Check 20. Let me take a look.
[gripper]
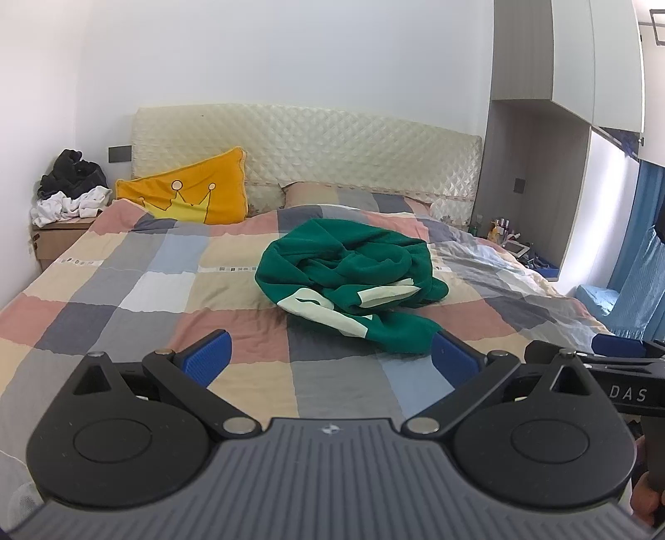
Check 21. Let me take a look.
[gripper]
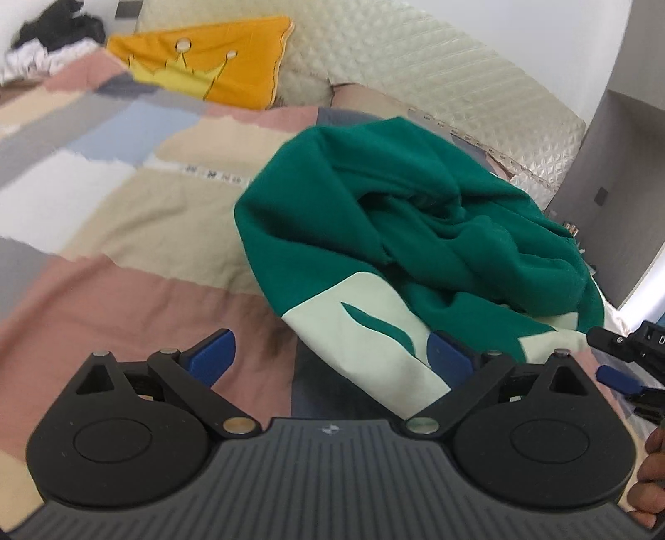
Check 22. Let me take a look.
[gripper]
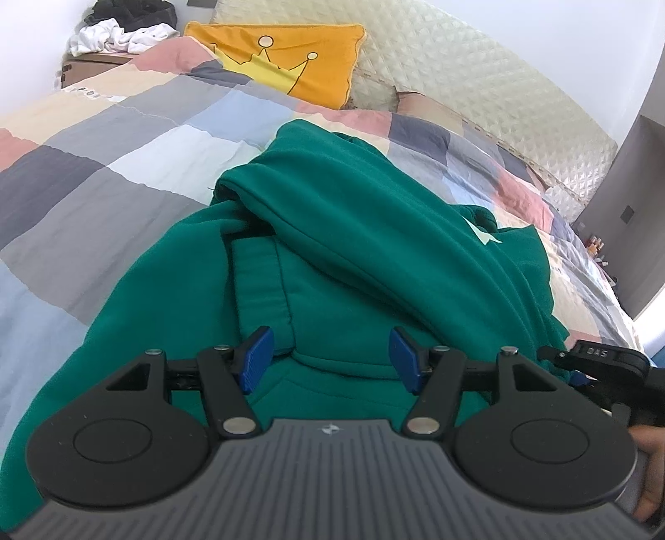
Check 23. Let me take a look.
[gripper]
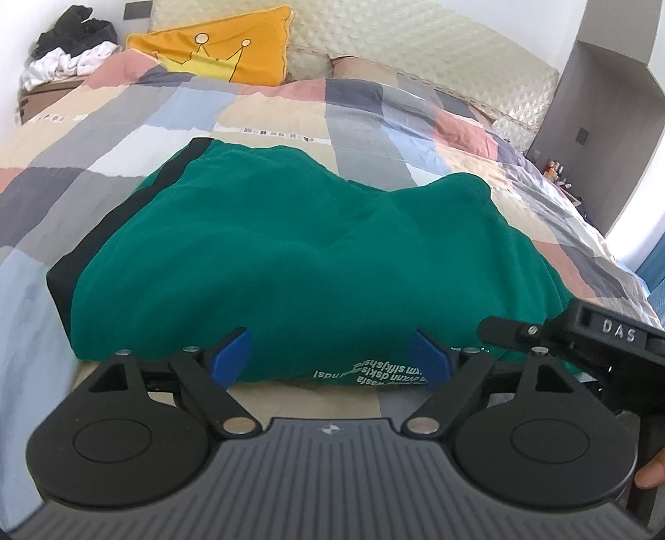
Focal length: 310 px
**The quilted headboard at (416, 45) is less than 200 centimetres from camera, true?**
yes

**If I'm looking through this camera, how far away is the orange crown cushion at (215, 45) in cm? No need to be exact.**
about 79 centimetres

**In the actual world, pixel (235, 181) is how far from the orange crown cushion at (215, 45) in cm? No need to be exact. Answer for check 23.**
about 87 centimetres

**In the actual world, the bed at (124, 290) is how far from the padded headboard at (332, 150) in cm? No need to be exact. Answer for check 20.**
about 108 centimetres

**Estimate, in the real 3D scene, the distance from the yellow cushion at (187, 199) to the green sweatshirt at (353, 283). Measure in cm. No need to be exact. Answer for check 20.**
about 88 centimetres

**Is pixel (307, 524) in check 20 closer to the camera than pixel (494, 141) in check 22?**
yes

